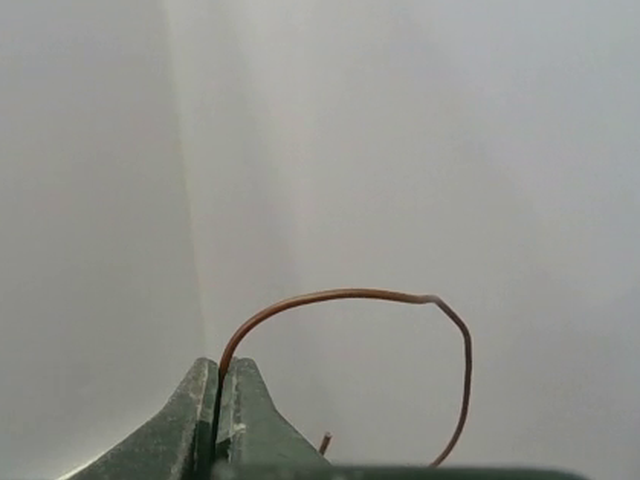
<question>Check if the surface at (335, 204) is closer to camera than the surface at (509, 217). Answer yes or no.</question>
<answer>no</answer>
<question>Distance between the surface at (14, 292) and the surface at (173, 113) please
Give it in millimeters. No need to be exact.</question>
<answer>247 millimetres</answer>
<question>distance the surface at (335, 204) and the surface at (257, 418)
Give it in millimeters. No need to be exact.</question>
<answer>377 millimetres</answer>
<question>Which is at less depth: the surface at (242, 445) or the surface at (14, 292)?</question>
<answer>the surface at (242, 445)</answer>
<question>Judging from the image, how far is the surface at (572, 306) from the surface at (242, 445) in millimeters? No need to be exact.</question>
<answer>274 millimetres</answer>
<question>Give me the depth of the surface at (257, 418). Give it in millimeters. No need to be exact.</question>
<answer>100 millimetres</answer>
<question>distance camera the surface at (572, 306)
Give it in millimeters. No need to be exact.</question>
<answer>328 millimetres</answer>
